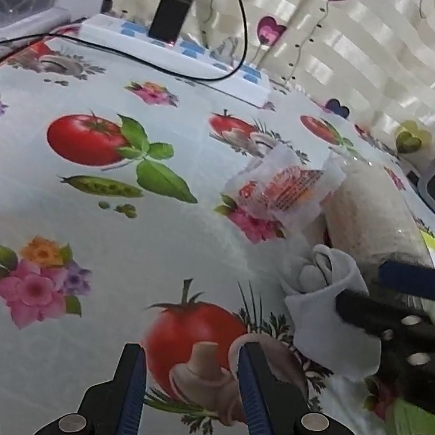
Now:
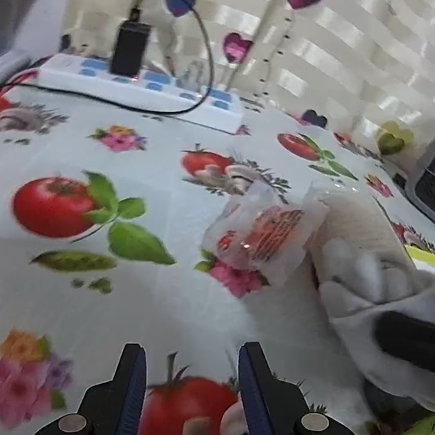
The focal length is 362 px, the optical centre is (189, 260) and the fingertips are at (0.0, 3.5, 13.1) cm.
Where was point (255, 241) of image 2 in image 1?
[275, 193]
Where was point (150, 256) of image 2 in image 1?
[174, 193]
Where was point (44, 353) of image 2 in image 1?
[64, 261]
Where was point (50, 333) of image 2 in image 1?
[73, 244]
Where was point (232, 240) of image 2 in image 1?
[253, 189]
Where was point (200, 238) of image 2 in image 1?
[222, 186]
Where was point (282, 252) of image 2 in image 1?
[299, 205]
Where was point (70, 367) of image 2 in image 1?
[89, 276]
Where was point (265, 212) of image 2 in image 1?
[286, 169]
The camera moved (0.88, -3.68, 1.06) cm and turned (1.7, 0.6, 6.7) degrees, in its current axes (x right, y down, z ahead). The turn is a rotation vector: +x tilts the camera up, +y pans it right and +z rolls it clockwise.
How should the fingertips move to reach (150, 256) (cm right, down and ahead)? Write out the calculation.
Match in image 1: (174, 193)
Lens distortion: small
With the camera's turn undone = (174, 193) rotated by (-1.7, -0.6, -6.7) degrees = (163, 206)
Parallax in y = 206 - 256 = -50 px
Pixels from centre = 206 - 260 = -54 px
Depth = (focal length · move down - pixels from centre · move ahead) / parallax = (362 · (-3.68) - (-54) · 1.06) / (-50) = (-1332.16 - (-57.24)) / (-50) = -1274.92 / (-50) = 25.5 cm
Right of the camera = (x - centre x) · depth / focal length = (150 - 189) · 25.5 / 362 = -2.7 cm
Down from the camera = (y - centre y) · depth / focal length = (256 - 260) · 25.5 / 362 = -0.3 cm
Offset = (right, down, depth) - fingertips = (-2.7, -0.3, 25.5) - (0.0, 3.5, 13.1) = (-2.7, -3.8, 12.4) cm
Between the fingers? no
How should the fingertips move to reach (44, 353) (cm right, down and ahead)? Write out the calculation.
Match in image 1: (64, 261)
Lens distortion: too large to triangulate
Depth by eye ≈ 18.3 cm
Right of the camera ≈ -8.0 cm
Down from the camera ≈ 5.1 cm
Offset = (right, down, depth) - fingertips = (-8.0, 5.1, 18.3) - (0.0, 3.5, 13.1) = (-8.0, 1.6, 5.2) cm
Between the fingers? no
